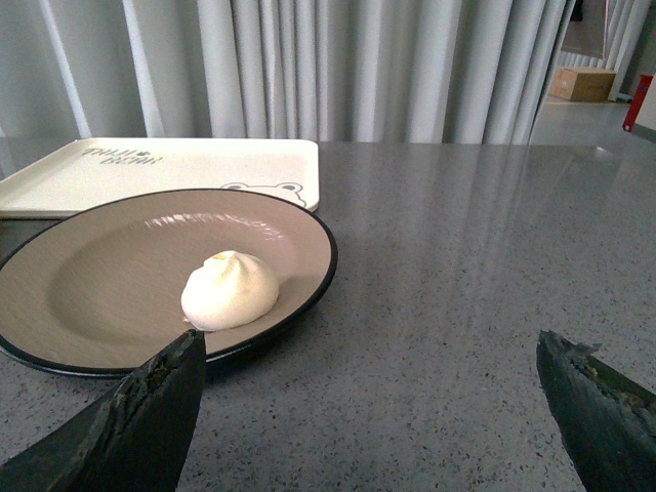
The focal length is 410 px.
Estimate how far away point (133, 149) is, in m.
0.641
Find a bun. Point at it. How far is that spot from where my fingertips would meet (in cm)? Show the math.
Where the fingertips would meet: pixel (360, 342), depth ≈ 10.0 cm
Bun: pixel (232, 292), depth ≈ 23.0 cm
Forward = object depth - fingertip depth = 23.0 - 10.0 = 13.0 cm
Right of the fingertips ≈ -6.2 cm
Down from the fingertips ≈ 0.1 cm
Total distance = √(forward² + right² + down²) = √(13.0² + (-6.2)² + 0.1²) = 14.4 cm
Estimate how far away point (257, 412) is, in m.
0.230
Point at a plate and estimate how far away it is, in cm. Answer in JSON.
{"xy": [91, 296], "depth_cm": 28.3}
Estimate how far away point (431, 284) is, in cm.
34.5
